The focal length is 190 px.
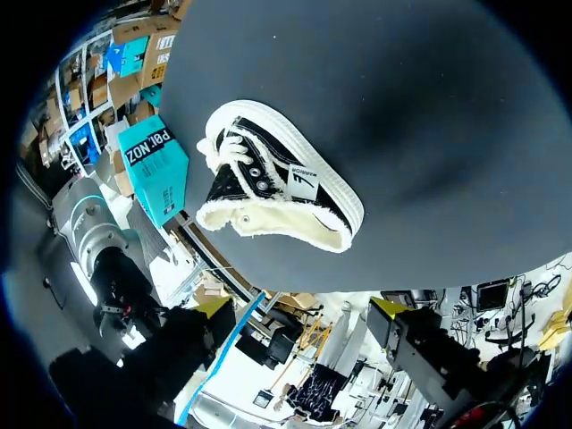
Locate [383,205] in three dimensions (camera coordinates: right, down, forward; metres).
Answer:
(0.103, -0.027, 0.207)

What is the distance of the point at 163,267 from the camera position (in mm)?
2329

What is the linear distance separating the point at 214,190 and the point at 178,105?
0.328 meters

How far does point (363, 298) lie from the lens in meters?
1.853

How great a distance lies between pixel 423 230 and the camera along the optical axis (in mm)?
192

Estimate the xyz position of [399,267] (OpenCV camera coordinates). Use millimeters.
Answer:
(153, 61, 251)

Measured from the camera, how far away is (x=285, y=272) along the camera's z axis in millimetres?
477

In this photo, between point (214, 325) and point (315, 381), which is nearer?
point (214, 325)

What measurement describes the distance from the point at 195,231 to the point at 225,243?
0.865 m

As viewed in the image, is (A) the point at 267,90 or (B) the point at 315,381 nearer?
(A) the point at 267,90

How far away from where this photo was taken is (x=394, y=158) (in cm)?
16.6

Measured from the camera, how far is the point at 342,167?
209 millimetres

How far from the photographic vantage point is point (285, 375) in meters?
2.678

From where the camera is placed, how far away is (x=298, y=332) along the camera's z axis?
237.2 centimetres

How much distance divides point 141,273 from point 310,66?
0.328m

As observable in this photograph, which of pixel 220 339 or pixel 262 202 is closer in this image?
pixel 220 339

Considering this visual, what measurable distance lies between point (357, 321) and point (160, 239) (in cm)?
300.4
